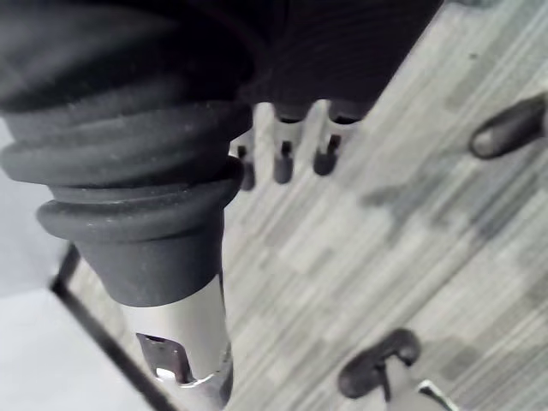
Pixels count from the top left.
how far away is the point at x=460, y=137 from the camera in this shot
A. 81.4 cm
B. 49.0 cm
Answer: B
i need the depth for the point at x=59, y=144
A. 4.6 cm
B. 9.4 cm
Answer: A
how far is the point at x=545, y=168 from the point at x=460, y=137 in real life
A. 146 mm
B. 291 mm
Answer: A
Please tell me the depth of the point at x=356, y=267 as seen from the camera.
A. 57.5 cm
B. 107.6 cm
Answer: A
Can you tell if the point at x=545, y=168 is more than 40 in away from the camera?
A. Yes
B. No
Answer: B
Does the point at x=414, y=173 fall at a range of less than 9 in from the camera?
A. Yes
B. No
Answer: B
